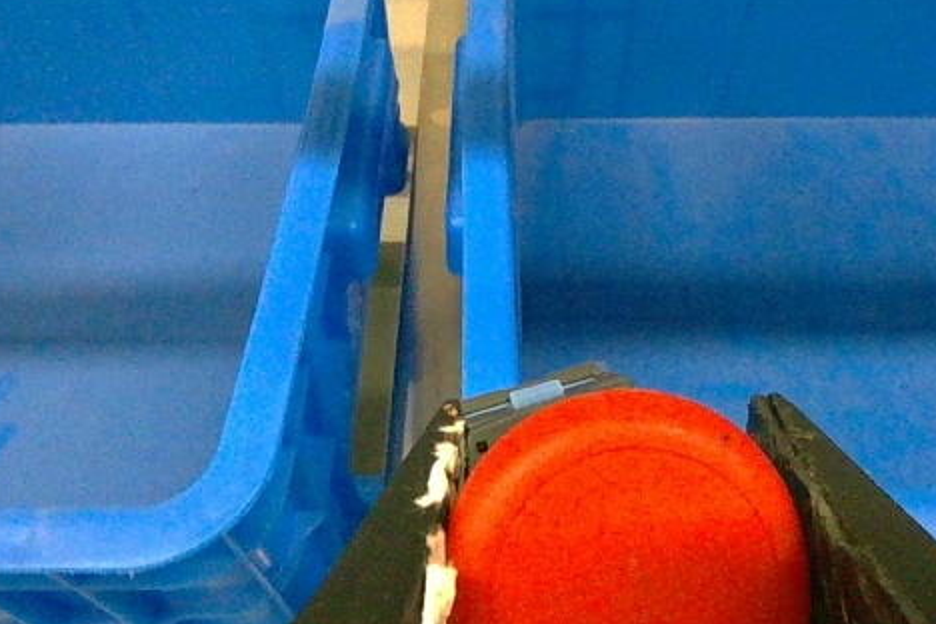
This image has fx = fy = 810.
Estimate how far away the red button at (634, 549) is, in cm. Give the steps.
Real size: about 3.4 cm
Opposite edges: (451, 549), (805, 549)
Apparent size = 805 - 451 = 354 px
Distance = focal length * real size / apparent size = 810 * 3.4 / 354 = 7.8 cm
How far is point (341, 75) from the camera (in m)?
0.290
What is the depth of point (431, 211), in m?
0.446
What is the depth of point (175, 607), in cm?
23.4
